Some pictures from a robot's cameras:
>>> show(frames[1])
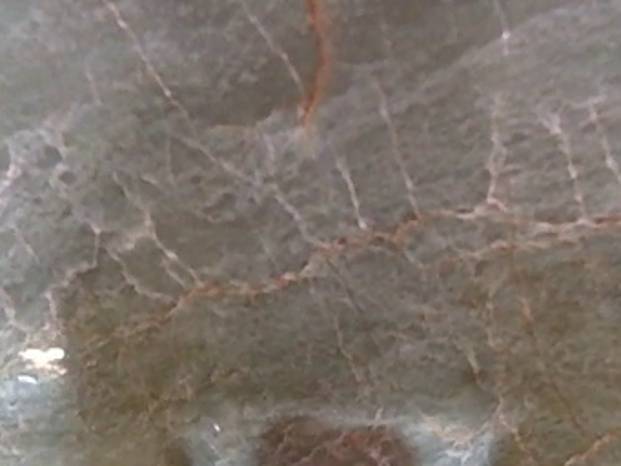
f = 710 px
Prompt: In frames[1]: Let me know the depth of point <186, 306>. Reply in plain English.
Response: It's roughly 8.2 cm from the lens.

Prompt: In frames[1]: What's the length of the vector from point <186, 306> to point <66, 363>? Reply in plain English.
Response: 1.7 cm

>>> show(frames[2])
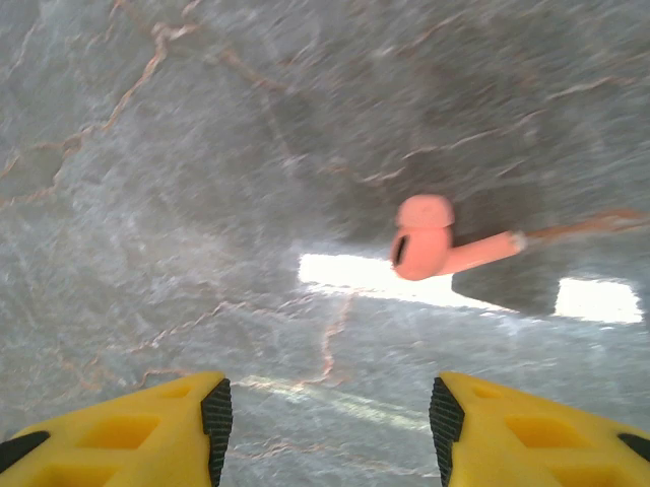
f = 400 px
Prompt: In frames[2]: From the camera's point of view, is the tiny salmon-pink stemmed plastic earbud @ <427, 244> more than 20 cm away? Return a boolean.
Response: false

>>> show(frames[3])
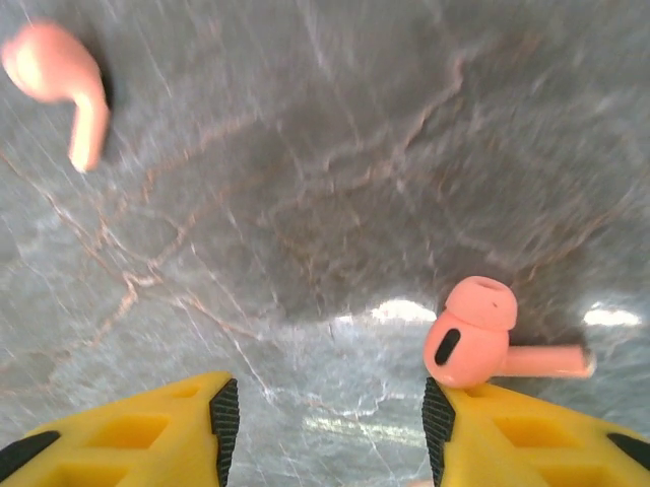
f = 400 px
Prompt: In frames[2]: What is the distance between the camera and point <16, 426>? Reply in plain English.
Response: Depth: 25.6 cm.

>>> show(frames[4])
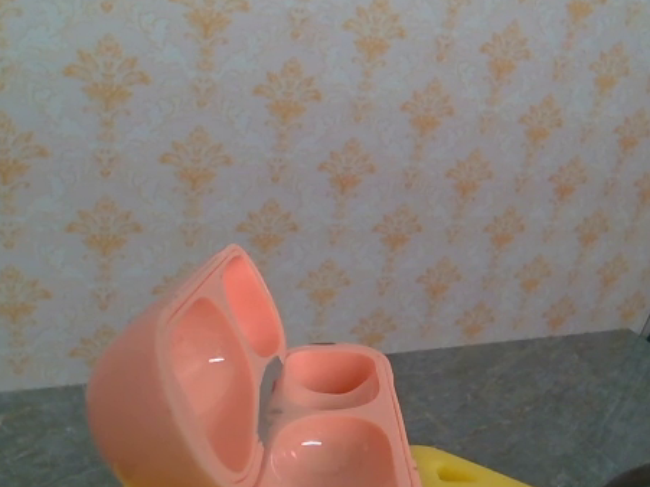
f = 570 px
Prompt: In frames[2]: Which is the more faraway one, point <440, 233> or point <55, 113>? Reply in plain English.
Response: Point <55, 113> is farther.

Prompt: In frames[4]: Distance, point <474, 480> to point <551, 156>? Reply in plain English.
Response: Straight line: 61.3 cm.

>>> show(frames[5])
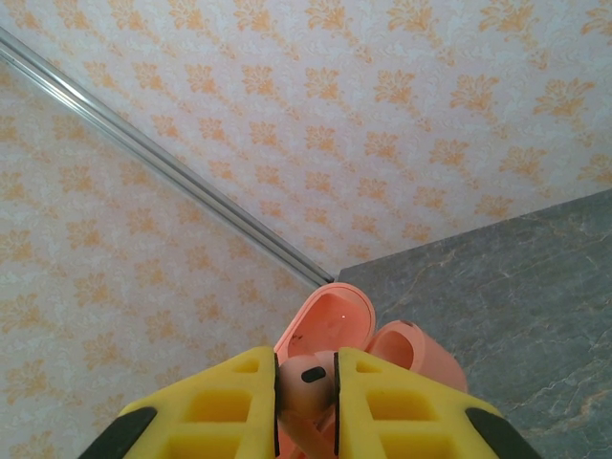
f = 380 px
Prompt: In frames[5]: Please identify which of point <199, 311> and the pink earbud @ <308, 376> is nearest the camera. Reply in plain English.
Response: The nearer one is the pink earbud @ <308, 376>.

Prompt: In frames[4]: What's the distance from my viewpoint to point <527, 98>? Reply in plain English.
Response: Estimated at 58.2 cm.

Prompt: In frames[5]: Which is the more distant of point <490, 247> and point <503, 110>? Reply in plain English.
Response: Point <490, 247> is further away.

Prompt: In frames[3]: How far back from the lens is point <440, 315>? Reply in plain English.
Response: Close to 8.9 cm.

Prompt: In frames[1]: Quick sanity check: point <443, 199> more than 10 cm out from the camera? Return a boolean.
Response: false

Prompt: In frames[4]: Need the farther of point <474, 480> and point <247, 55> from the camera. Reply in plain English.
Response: point <247, 55>

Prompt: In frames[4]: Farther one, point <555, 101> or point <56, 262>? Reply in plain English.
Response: It's point <555, 101>.

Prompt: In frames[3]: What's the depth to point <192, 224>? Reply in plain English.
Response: About 10.3 cm from the camera.

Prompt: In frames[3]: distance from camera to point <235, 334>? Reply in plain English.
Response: It's about 11.3 cm away.

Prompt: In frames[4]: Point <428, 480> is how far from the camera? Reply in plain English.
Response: 7.5 cm.

